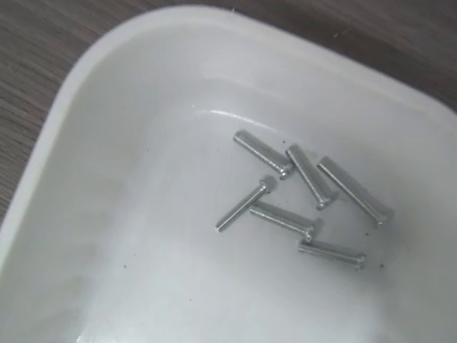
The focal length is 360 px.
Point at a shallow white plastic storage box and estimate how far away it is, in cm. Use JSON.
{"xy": [120, 300], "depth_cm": 18.2}
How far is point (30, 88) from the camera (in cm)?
19.0
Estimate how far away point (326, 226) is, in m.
0.19
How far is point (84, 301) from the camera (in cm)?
18.2
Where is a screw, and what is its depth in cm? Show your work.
Pixel: (325, 195)
Opposite edges: (286, 150), (329, 203)
Apparent span = sqrt((329 - 286)**2 + (203 - 150)**2) = 68 px
Real span ~ 3.5 cm
Distance from the camera = focal length * real span / apparent span = 360 * 3.5 / 68 = 18.5 cm
